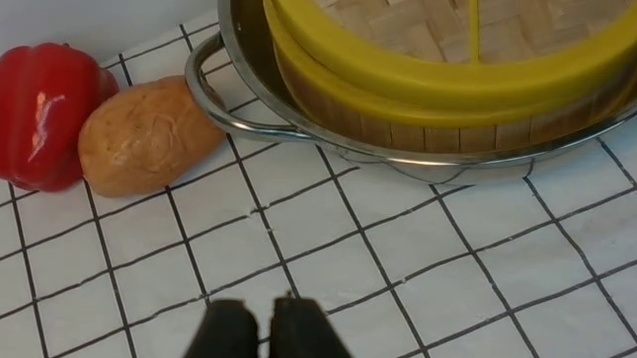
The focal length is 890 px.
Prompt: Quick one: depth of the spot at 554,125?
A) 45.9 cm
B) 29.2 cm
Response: A) 45.9 cm

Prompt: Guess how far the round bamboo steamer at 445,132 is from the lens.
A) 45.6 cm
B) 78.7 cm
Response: A) 45.6 cm

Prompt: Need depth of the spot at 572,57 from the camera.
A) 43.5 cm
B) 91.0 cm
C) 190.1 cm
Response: A) 43.5 cm

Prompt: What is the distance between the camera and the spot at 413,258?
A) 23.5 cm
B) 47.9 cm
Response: B) 47.9 cm

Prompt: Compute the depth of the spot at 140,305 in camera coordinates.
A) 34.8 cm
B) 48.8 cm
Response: B) 48.8 cm

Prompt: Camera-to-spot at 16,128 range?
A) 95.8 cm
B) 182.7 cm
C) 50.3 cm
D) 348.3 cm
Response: C) 50.3 cm

